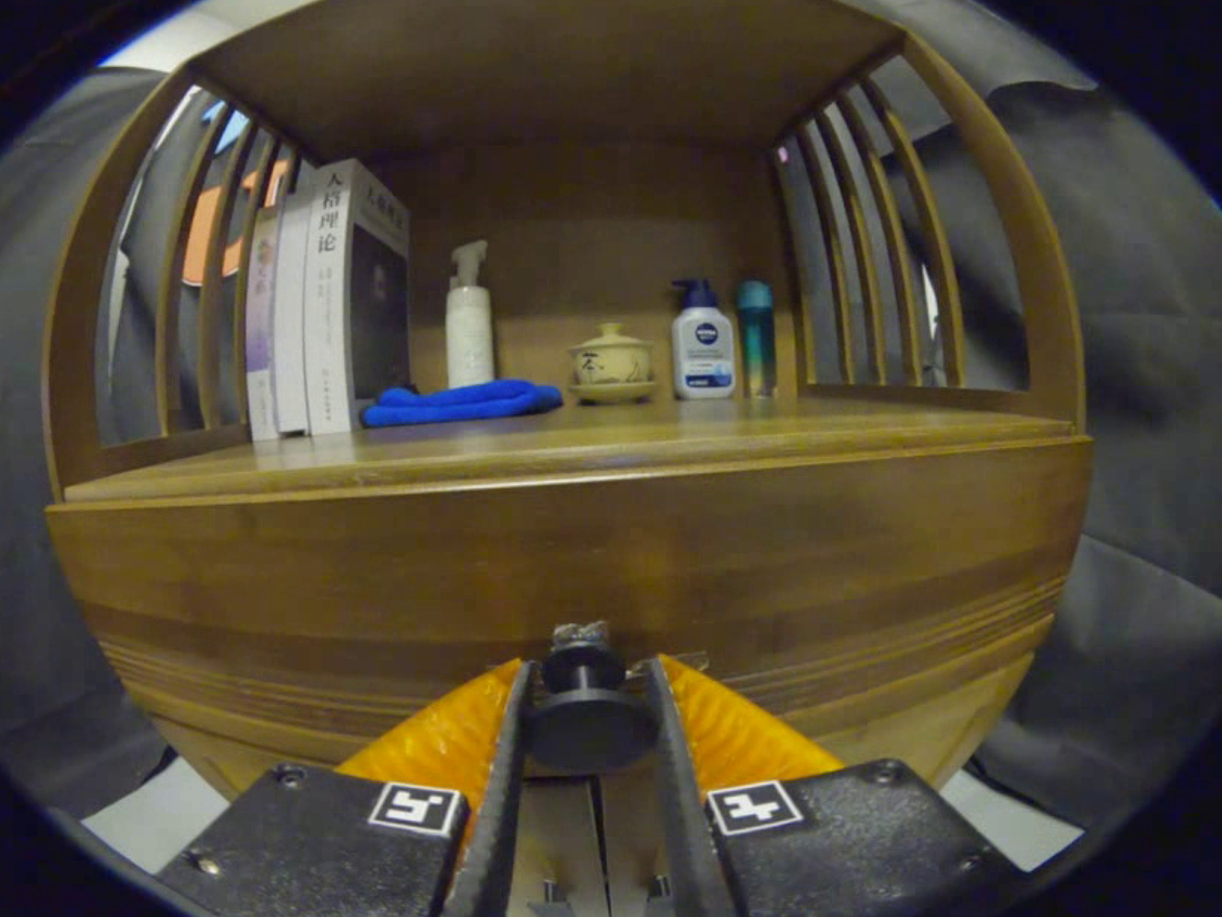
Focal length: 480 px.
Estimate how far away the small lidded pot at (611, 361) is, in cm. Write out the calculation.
Actual span ≈ 7.2 cm
Edges: (571, 364), (653, 364)
Span in the image = 653 - 571 = 82 px
Depth = focal length × actual span / span in the image = 480 × 7.2 / 82 = 42.1 cm
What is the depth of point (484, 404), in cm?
33.1
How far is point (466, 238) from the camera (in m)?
0.43
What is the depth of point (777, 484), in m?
0.13
